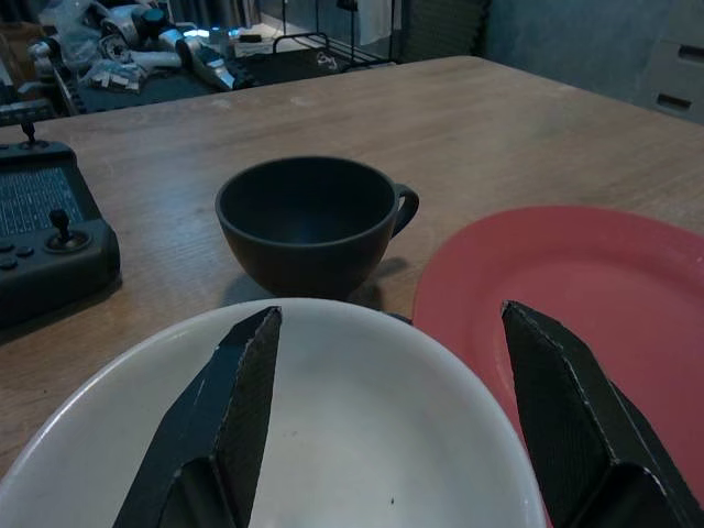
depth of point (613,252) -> 30.3cm, roughly.
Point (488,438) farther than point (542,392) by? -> 7.2cm more distance.
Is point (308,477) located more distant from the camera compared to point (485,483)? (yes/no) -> Yes.
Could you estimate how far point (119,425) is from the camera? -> 15.4cm.
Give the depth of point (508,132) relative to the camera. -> About 49.7cm from the camera.
